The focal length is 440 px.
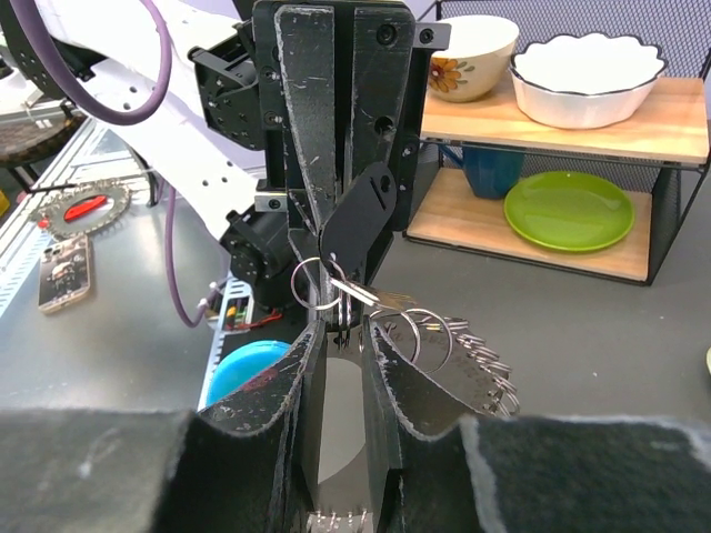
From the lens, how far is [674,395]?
40.4 centimetres

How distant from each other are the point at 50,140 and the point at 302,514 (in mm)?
1512

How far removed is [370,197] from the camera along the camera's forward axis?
0.535 feet

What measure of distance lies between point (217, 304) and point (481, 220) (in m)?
0.370

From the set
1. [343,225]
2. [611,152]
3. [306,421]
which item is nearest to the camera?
[306,421]

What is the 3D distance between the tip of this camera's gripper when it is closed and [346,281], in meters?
0.017

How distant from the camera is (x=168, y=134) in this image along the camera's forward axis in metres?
0.424

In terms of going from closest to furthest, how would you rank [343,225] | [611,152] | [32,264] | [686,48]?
[343,225], [611,152], [686,48], [32,264]

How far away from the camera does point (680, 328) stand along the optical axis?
1.473 ft

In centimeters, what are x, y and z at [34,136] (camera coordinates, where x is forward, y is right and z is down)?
(130.3, -97.0, -40.6)

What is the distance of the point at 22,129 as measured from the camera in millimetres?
1356

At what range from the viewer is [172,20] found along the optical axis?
0.316m

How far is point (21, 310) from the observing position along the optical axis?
0.623 m

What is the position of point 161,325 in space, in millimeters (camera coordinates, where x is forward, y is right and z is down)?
(563, -251, 72)

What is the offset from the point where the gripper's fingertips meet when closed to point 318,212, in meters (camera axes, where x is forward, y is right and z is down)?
(0.013, -0.010, -0.041)

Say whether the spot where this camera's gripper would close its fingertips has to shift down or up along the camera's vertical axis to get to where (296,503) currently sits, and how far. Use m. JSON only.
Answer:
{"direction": "down", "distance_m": 0.023}

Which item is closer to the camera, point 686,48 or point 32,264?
point 686,48

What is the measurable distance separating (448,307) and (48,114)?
3.848 feet

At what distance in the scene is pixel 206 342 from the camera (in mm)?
534

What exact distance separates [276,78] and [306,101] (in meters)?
0.025

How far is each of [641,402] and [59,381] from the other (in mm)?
642

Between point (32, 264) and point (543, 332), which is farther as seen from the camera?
point (32, 264)

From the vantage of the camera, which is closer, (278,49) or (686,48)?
(278,49)

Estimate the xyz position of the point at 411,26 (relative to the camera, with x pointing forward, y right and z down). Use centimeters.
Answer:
(15.5, 2.0, -8.8)

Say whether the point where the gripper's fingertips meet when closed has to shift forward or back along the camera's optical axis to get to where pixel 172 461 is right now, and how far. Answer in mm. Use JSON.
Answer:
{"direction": "back", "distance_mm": 115}

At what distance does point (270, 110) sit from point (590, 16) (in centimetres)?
44.9

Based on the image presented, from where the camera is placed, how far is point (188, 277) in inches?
24.43
